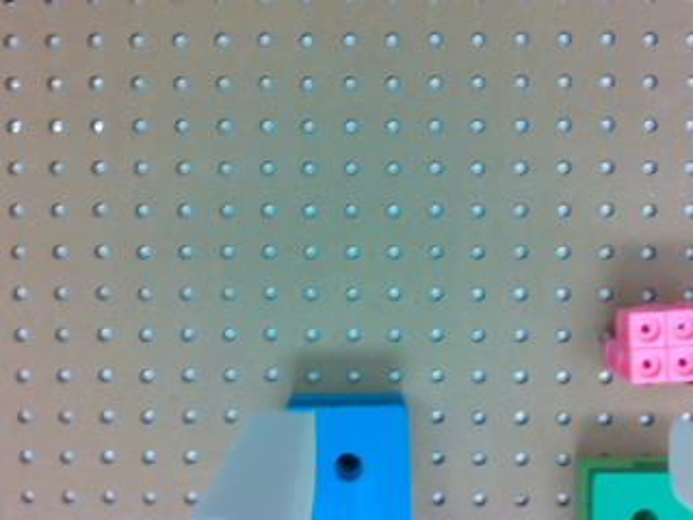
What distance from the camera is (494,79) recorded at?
0.39 metres

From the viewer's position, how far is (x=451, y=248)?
394mm

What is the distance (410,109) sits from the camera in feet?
1.28

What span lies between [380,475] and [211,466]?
0.10 metres

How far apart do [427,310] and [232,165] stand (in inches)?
5.67

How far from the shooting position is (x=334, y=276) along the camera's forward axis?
39.5cm

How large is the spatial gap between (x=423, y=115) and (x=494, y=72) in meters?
0.05

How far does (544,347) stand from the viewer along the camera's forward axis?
0.40 m

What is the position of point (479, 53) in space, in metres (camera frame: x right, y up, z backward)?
(0.077, 0.120, -0.390)

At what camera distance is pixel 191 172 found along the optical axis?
0.39 m

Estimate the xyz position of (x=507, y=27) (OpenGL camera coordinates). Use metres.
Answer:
(0.093, 0.135, -0.390)

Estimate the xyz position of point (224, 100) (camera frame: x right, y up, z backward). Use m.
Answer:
(-0.073, 0.092, -0.391)

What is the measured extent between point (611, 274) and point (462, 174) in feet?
0.35

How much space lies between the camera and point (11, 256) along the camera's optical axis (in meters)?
0.40

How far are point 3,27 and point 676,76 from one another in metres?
0.39

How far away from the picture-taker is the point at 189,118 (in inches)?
15.43

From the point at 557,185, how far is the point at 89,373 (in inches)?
11.75

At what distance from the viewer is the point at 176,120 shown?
39.2 cm
